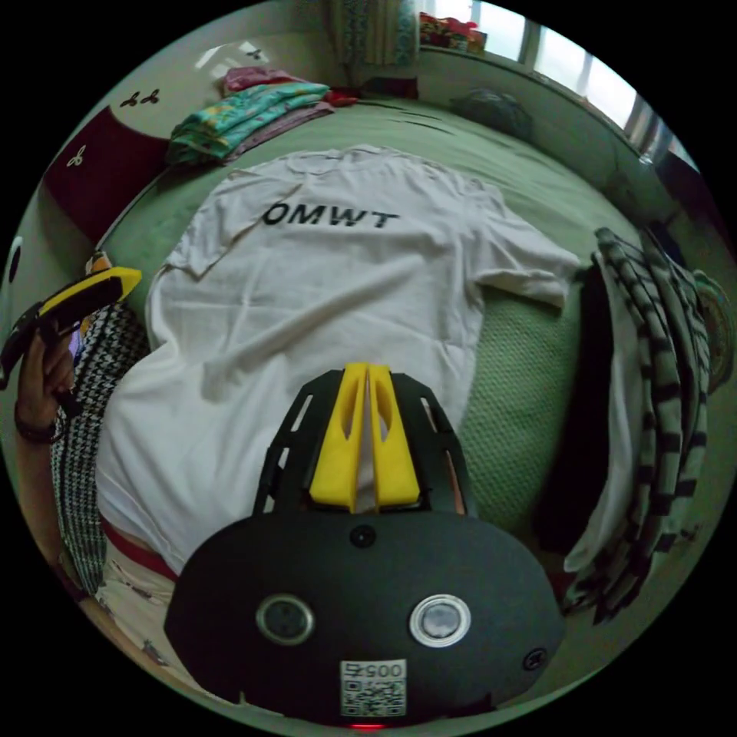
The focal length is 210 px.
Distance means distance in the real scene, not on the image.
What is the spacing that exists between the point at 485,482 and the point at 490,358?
0.378 ft

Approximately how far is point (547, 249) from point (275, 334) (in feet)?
1.283

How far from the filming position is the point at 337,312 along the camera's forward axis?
0.198 m

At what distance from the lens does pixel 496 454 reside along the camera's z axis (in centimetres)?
16.4

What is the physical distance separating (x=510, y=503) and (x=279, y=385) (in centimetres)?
24.4

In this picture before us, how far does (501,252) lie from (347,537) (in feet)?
0.916

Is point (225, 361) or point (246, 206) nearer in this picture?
point (225, 361)

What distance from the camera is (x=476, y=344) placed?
0.618 feet

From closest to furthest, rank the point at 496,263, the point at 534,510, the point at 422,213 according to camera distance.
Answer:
the point at 534,510 < the point at 496,263 < the point at 422,213

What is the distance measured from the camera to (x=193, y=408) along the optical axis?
0.179 metres

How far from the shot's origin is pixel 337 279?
0.683 feet

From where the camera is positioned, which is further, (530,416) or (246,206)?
(246,206)

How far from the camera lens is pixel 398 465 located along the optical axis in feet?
0.222

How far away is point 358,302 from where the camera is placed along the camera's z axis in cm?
20.0

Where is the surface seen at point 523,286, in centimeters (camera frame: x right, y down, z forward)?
(17.0, -9.7, 19.2)

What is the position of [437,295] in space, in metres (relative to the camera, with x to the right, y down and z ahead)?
(0.066, -0.077, 0.197)

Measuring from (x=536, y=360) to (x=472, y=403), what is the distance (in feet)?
0.304

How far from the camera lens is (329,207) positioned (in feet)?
0.763

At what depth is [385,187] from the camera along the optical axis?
0.795ft

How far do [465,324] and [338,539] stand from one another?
0.197m

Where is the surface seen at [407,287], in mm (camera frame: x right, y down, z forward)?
(37, -86, 201)

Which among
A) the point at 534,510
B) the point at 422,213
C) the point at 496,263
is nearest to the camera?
the point at 534,510

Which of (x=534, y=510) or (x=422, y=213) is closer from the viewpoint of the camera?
(x=534, y=510)
